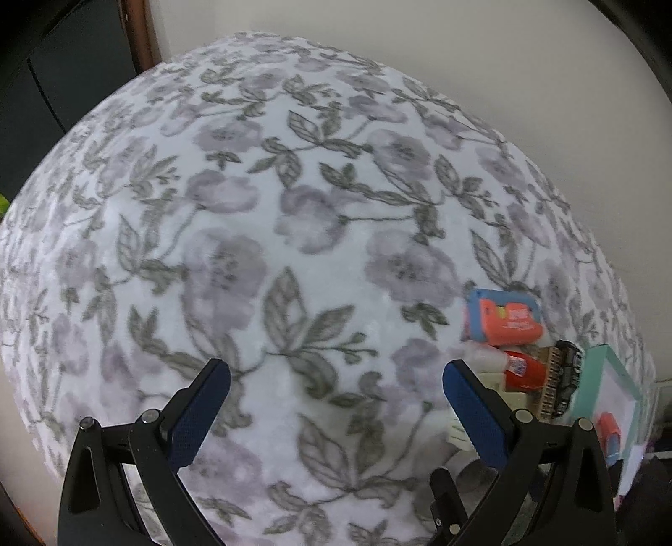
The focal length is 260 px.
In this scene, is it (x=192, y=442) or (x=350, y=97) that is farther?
(x=350, y=97)

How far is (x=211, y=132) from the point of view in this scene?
0.204 metres

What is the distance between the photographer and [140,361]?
0.447 feet

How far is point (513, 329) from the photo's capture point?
154 millimetres

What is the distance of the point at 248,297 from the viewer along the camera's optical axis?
0.160 meters

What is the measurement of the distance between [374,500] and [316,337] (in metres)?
0.122

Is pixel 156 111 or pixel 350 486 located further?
pixel 156 111

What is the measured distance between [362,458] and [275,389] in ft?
0.233

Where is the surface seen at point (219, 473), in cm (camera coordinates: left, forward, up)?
(7.4, 12.2, -12.0)

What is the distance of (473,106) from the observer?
0.900ft

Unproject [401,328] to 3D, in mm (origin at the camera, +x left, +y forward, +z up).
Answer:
(-44, 167, -27)

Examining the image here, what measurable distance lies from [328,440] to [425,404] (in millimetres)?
68

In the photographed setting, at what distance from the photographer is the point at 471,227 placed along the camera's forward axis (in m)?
0.200

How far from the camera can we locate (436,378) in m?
0.159

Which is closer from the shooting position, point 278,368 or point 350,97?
point 278,368

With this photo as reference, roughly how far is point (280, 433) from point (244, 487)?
0.164 feet

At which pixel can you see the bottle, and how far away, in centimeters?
(518, 369), 14.8 centimeters

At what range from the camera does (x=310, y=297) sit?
165mm

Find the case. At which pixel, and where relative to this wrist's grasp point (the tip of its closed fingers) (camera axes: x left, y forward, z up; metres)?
(502, 316), offset (-0.121, 0.026, 0.014)
